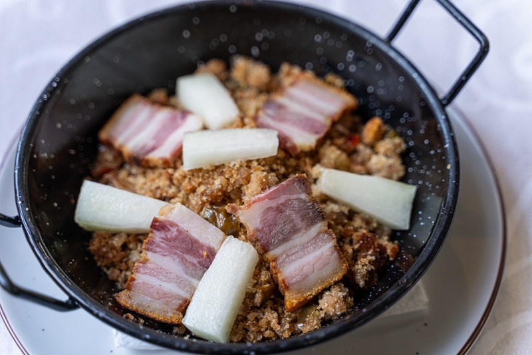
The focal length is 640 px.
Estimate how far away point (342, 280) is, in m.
0.275
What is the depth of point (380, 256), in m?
0.280
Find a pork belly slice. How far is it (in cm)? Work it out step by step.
Pixel: (292, 240)
Edges: (268, 189), (319, 292)
Size in pixels = √((319 - 268)² + (292 - 189)²) = 115 px
Physical size ≈ 4.8 cm
Distance = focal length · physical size / size in pixels = 640 · 4.8 / 115 = 26.7 cm
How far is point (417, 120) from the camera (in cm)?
30.2
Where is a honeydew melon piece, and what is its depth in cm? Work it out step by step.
Pixel: (221, 292)
Edges: (202, 337), (243, 242)
Size in pixels = √((243 - 202)² + (337 - 242)²) = 103 px
Physical size ≈ 4.1 cm
Distance = focal length · physical size / size in pixels = 640 · 4.1 / 103 = 25.5 cm
